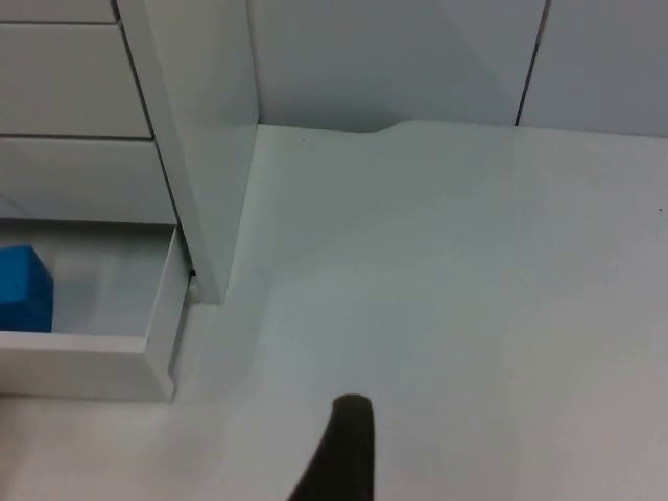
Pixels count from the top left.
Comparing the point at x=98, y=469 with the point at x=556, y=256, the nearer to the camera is the point at x=98, y=469.
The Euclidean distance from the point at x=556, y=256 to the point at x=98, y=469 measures 0.409 m.
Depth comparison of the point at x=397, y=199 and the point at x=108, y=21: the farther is the point at x=397, y=199.
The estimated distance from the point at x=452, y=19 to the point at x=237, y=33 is 0.195 m.
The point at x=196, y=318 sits 0.523 m from the camera.
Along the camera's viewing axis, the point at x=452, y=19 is 0.584 m out.
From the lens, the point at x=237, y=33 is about 0.550 m away.
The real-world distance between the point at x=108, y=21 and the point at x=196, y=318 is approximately 0.255 m.
